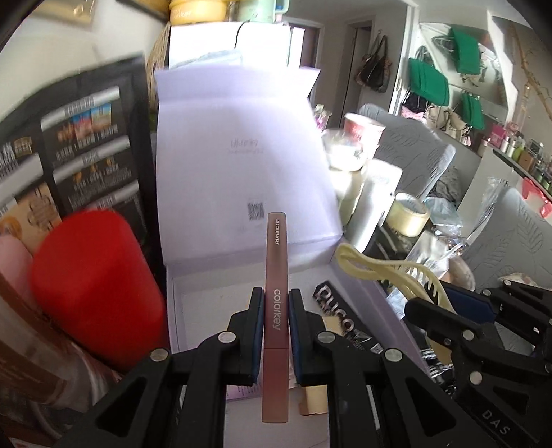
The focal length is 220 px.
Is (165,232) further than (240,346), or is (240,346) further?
(165,232)

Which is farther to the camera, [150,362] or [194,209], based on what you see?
[194,209]

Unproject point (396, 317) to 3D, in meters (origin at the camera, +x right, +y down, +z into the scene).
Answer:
(0.130, 0.098, 0.195)

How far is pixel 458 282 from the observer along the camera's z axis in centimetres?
26.9

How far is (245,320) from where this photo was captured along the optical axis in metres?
0.091

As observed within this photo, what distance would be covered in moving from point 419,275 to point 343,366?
0.092 meters

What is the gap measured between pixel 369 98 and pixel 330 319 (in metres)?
2.349

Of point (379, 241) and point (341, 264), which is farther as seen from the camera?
point (379, 241)

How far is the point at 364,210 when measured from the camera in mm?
300

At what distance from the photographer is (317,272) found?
0.302 m

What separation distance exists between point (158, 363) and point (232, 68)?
1.010 feet

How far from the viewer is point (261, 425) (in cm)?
14.4

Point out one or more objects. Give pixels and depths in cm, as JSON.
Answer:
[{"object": "red canister", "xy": [91, 292], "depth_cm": 9.4}, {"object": "open white box", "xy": [210, 292], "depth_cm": 25.7}, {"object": "black carton", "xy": [332, 310], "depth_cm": 23.5}]

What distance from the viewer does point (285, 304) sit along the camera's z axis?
11.3 cm

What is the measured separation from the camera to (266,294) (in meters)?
0.117

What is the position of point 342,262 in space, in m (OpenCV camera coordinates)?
(0.039, 0.023, 0.125)

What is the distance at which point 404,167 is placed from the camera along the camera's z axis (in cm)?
57.3

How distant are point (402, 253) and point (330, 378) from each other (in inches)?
14.51
